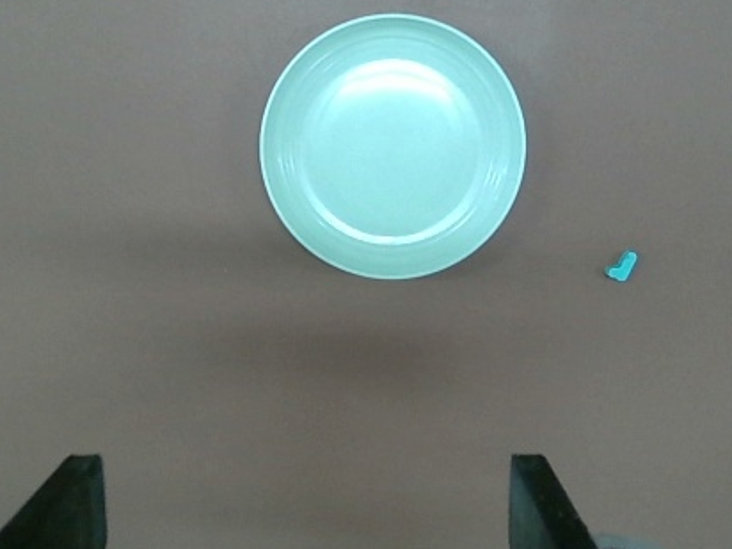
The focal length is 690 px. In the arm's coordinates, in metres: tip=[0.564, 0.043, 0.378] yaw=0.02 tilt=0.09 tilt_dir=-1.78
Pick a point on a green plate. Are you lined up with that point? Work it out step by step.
Green plate: at (391, 134)
Going straight down, the gripper lands at: (348, 204)
Offset right in the image ≈ 0.034 m
Offset up in the image ≈ 0.053 m
Image right, in the arm's axes = (cos(yaw), sin(yaw)) = (cos(0.02), sin(0.02)) = (1.000, 0.020)
Image up, in the arm's axes = (-sin(yaw), cos(yaw)) = (-0.020, 1.000)
Move = offset right × image right + offset up × image up = 0.034 × (1.000, 0.020) + 0.053 × (-0.020, 1.000) = (0.033, 0.054) m
Goal = tip + move = (0.564, 0.043) + (0.033, 0.054) = (0.597, 0.097) m
Distance to move = √(0.033² + 0.054²) = 0.063 m
Lined up (within 0.02 m)? 0.063 ≥ 0.02, so no
